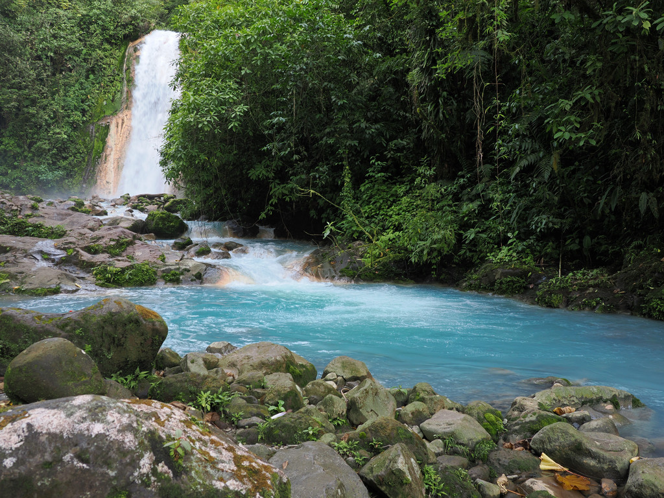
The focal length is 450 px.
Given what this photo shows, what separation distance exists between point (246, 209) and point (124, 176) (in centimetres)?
1114

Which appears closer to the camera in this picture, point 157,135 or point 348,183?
point 348,183

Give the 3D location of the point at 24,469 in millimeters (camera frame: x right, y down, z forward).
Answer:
(-933, 669, 1354)

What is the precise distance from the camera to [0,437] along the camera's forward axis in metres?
1.38

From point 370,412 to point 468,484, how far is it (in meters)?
0.93

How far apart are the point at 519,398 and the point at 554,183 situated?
6.11 meters

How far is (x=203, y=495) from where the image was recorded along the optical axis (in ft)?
5.00

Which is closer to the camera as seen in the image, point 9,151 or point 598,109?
point 598,109

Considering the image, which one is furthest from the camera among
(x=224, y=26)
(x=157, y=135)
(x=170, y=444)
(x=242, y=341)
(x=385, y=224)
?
(x=157, y=135)

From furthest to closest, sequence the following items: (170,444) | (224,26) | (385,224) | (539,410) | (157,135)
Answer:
(157,135) > (224,26) > (385,224) > (539,410) > (170,444)

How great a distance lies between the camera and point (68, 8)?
1003 inches

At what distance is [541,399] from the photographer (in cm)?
371

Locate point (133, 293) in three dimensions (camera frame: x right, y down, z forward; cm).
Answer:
(-386, 86, 866)

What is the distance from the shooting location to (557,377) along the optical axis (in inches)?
182

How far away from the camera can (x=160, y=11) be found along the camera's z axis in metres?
28.9

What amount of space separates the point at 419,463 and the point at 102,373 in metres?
2.31

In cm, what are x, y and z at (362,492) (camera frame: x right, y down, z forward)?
(14, 117, 213)

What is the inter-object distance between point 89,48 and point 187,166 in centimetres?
1848

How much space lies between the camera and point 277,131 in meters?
13.0

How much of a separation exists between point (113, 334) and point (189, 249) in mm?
8659

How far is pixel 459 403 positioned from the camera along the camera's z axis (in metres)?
3.91

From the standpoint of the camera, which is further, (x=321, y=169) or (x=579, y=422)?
(x=321, y=169)

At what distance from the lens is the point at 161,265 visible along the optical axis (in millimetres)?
10023
